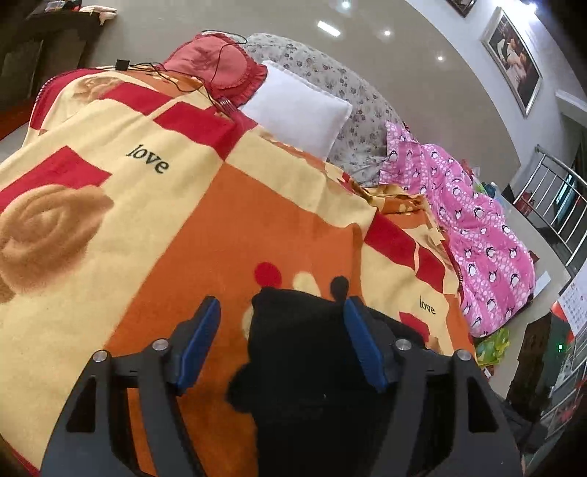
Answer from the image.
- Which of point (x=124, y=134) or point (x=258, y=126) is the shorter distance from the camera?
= point (x=124, y=134)
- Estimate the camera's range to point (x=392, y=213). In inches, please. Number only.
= 27.6
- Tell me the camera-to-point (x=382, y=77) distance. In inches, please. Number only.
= 36.3
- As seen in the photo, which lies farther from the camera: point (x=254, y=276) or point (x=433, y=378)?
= point (x=254, y=276)
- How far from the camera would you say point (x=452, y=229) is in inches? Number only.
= 32.7
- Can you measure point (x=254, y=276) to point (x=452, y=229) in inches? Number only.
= 41.2
